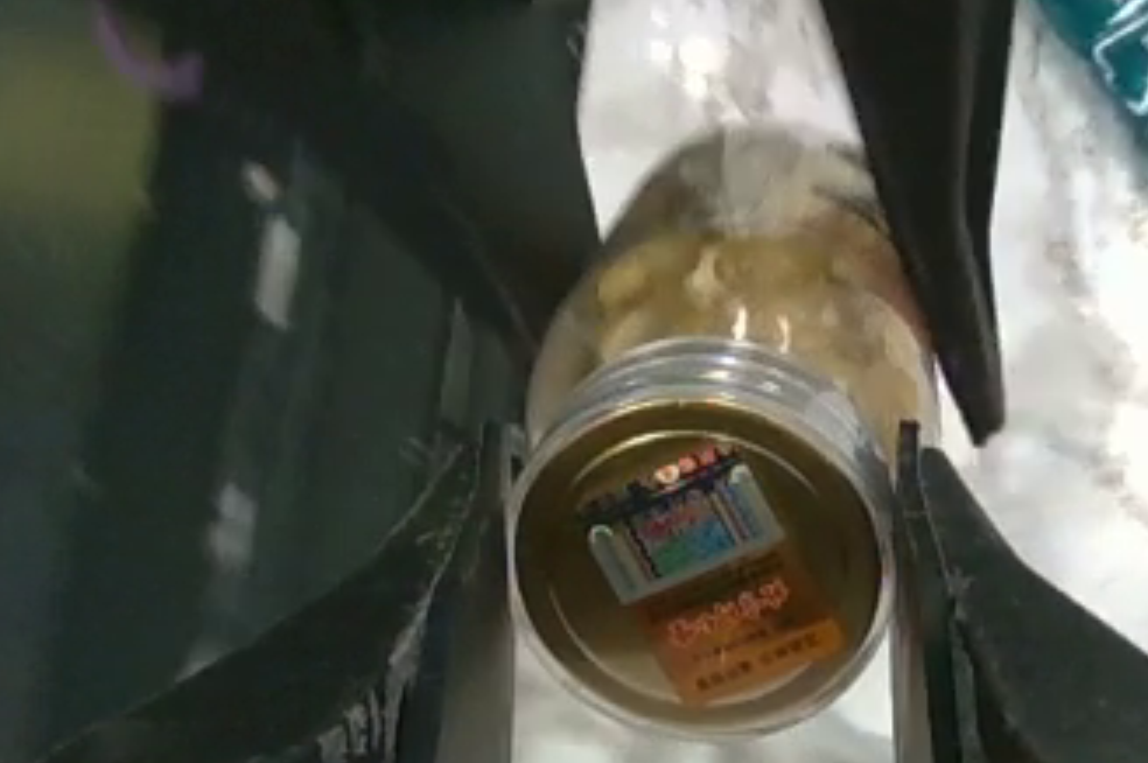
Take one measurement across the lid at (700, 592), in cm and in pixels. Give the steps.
Real size ≈ 4.0 cm
Endpoints: (700, 341), (700, 733)
Apparent size = 733 - 341 = 392 px
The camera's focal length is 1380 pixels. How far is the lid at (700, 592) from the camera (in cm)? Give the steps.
Distance = focal length * real size / apparent size = 1380 * 4.0 / 392 = 14.1 cm
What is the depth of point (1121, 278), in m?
0.441
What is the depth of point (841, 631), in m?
0.137
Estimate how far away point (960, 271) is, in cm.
17.7
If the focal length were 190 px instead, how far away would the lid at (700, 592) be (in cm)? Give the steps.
Distance = focal length * real size / apparent size = 190 * 4.0 / 392 = 1.9 cm
